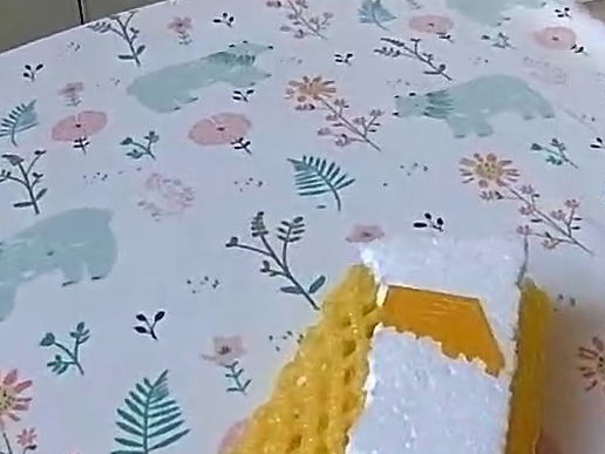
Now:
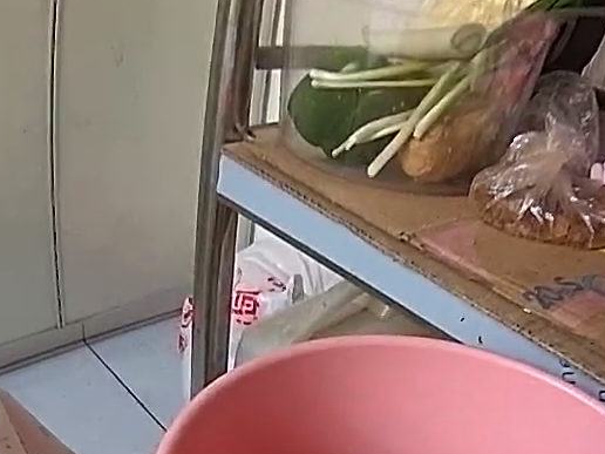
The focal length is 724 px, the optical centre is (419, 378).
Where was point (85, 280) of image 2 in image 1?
hidden
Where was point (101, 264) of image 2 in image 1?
hidden
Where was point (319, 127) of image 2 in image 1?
out of view
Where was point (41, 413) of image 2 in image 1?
hidden
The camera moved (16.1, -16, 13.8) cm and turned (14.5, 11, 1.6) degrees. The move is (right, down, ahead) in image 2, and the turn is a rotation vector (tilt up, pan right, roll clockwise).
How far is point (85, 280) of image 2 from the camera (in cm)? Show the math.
In image 1: hidden, so can't triangulate
Depth by eye ~ 103.4 cm
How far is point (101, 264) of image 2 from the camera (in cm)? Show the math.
In image 1: hidden, so can't triangulate
Depth by eye ~ 104.5 cm
